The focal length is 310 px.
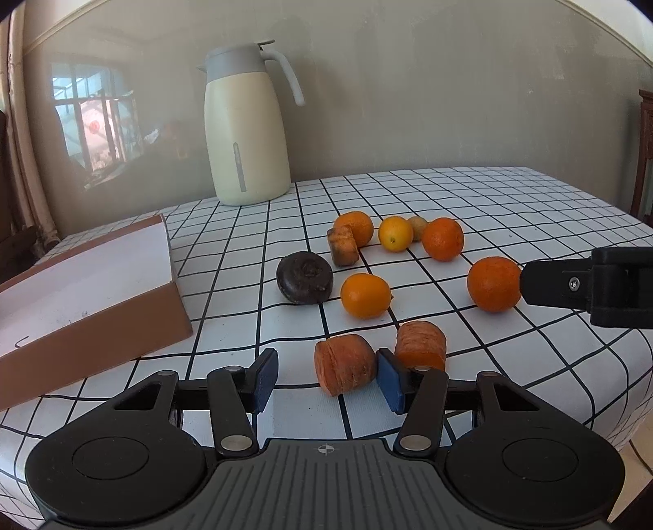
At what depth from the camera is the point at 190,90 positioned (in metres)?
0.471

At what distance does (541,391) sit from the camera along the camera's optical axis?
13.3 centimetres

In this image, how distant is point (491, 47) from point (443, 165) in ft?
1.101

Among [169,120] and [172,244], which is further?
[169,120]

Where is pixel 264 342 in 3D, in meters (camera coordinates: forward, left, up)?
(0.199, 0.042, -0.040)

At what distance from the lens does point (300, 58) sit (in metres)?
0.470

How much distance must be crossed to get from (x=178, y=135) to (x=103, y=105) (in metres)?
0.213

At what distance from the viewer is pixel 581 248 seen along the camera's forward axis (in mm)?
259

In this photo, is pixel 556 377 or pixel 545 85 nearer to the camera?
pixel 556 377

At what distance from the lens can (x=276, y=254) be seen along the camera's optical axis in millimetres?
310

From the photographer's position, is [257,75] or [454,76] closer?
[257,75]

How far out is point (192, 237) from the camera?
1.260 feet

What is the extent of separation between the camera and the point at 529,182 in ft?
1.603

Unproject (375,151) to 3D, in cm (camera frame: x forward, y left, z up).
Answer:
(58.1, -10.0, 26.7)

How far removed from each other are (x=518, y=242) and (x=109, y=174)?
75.6cm

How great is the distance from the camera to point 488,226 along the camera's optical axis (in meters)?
0.322

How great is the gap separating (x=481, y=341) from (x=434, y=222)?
0.121 metres
